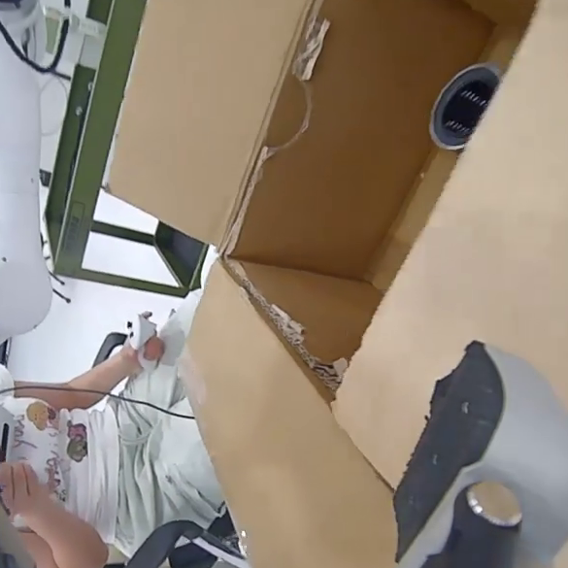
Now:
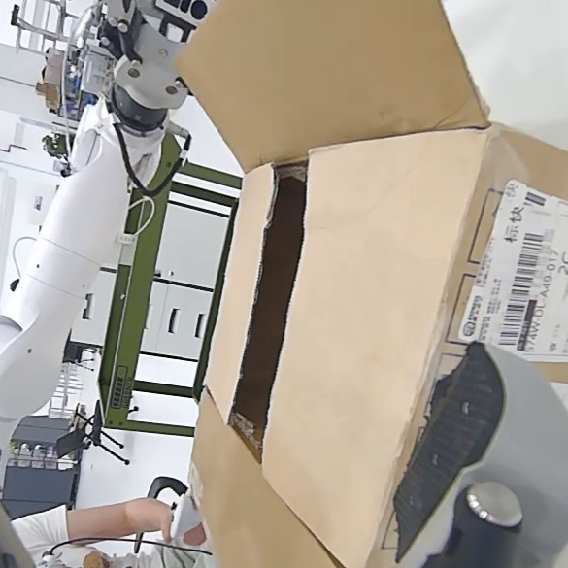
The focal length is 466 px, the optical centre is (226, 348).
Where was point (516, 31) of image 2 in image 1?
out of view
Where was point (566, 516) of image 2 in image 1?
on the gripper
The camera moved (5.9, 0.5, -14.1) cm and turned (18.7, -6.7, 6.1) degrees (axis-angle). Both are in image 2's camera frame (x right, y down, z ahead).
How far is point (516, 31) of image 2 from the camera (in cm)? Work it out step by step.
Same point in image 1: out of view, so can't triangulate
Estimated depth: about 36.2 cm
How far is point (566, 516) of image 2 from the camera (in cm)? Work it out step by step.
Same point in image 1: it moves with the camera, so can't triangulate
Estimated depth: about 7.3 cm
